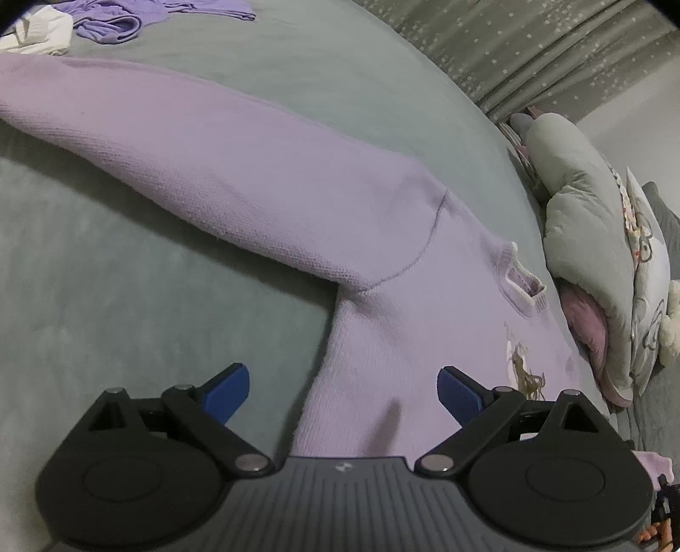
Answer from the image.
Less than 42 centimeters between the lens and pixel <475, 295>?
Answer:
yes
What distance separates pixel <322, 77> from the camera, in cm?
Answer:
About 34 centimeters from the camera.
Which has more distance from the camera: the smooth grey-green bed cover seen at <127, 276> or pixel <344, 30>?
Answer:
Pixel <344, 30> is the more distant one.
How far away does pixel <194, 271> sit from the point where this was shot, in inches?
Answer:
6 inches, roughly.
